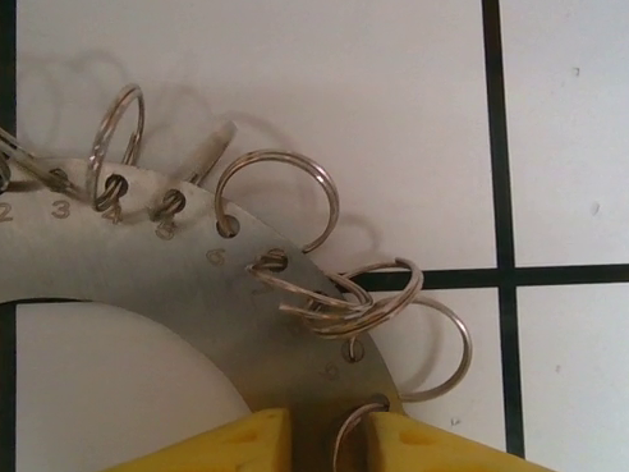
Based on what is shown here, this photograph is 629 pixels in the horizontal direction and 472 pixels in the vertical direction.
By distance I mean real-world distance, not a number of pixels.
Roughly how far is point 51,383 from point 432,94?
9.5 centimetres

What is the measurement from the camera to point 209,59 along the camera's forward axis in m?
0.104

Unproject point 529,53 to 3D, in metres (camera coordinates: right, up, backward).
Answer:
(0.046, 0.039, -0.108)

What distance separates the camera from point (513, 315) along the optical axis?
0.103 metres

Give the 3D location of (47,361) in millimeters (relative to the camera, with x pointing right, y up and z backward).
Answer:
(-51, -24, -97)

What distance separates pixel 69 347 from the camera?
97 millimetres

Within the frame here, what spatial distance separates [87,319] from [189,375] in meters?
0.023

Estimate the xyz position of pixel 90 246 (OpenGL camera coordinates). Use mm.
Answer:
(-43, -2, -98)

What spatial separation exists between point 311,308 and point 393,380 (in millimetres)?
21

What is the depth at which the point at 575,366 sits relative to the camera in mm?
103

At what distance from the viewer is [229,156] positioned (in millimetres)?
102

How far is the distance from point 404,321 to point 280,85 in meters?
0.054

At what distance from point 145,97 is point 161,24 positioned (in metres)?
0.016

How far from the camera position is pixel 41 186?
3.86 inches

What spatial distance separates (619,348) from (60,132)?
12.2cm

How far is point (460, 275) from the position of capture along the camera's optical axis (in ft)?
0.338

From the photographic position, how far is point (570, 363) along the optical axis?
10.3 cm

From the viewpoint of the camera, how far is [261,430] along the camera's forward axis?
3.17 inches
